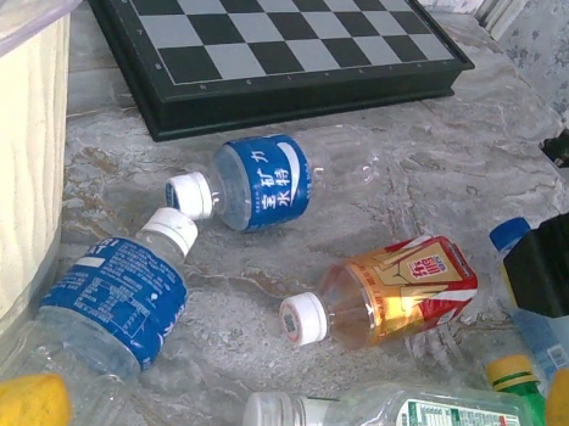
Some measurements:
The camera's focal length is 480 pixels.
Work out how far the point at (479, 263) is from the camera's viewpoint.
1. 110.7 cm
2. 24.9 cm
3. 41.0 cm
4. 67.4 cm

3.

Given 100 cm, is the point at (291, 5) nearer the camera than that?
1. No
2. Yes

2.

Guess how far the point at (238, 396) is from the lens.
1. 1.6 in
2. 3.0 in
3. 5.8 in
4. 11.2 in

4.

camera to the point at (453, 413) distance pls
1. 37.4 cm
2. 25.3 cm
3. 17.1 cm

2.

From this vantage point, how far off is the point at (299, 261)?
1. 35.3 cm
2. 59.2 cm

1.

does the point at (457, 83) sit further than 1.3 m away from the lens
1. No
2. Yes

1.

